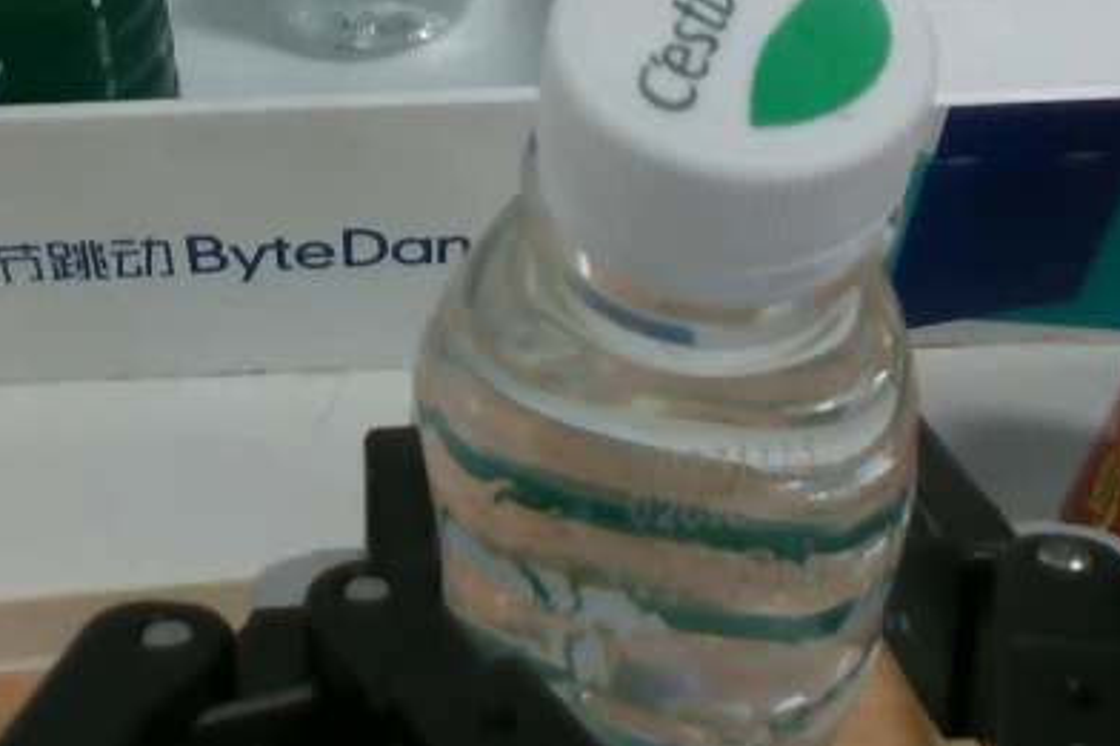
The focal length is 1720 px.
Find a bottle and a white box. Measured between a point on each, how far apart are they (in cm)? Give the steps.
Bottle: pixel (664, 387), depth ≈ 16.0 cm
White box: pixel (310, 195), depth ≈ 33.7 cm
Difference in the image plane ≈ 4.8 cm
Depth difference = 33.7 − 16.0 = 17.7 cm
Straight-line distance = √(difference in the image plane² + depth difference²) = √(4.8² + 17.7²) = 18.3 cm
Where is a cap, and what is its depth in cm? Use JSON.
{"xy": [735, 81], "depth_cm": 14.4}
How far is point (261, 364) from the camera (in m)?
0.377
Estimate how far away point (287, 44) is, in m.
0.445
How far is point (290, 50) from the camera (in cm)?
44.3
